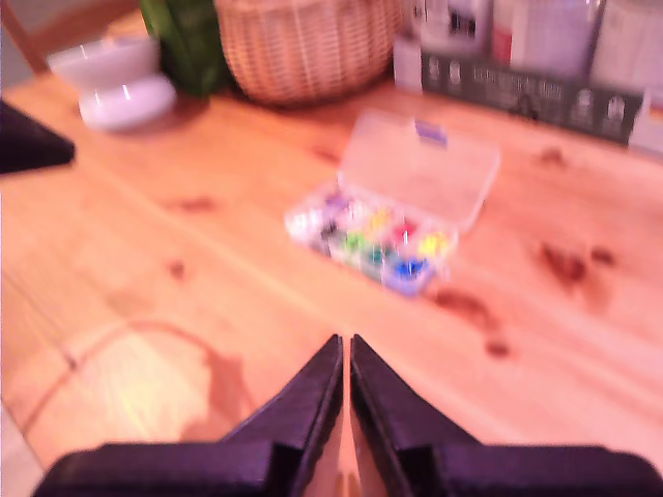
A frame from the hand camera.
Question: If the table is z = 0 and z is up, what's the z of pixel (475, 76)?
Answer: approximately 3.4cm

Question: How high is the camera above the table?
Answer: approximately 24.5cm

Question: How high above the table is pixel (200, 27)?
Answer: approximately 8.0cm

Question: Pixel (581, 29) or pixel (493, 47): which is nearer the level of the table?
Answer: pixel (493, 47)

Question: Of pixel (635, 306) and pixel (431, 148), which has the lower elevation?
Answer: pixel (635, 306)

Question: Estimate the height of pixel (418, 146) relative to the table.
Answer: approximately 3.5cm

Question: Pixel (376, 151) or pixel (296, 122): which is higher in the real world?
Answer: pixel (376, 151)

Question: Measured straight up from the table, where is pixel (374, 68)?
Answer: approximately 2.7cm

